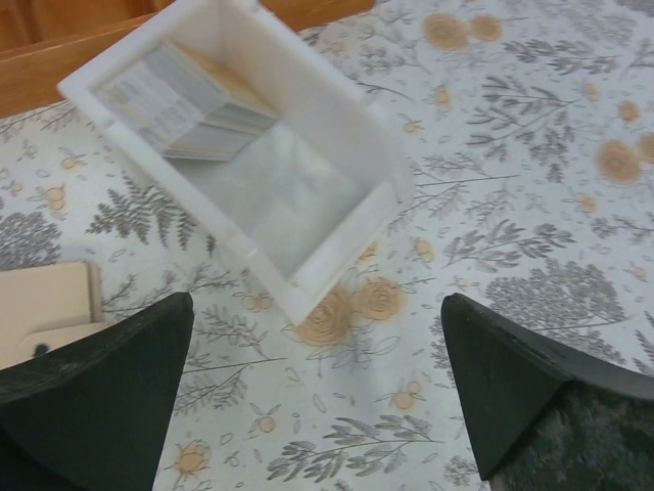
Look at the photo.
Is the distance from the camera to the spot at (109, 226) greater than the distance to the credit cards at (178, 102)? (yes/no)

yes

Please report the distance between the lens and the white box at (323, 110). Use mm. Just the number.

281

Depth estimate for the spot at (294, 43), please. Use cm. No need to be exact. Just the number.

26

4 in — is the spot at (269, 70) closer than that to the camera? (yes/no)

no

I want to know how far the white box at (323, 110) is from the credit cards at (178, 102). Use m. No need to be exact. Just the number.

0.09

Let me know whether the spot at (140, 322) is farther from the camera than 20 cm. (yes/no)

no

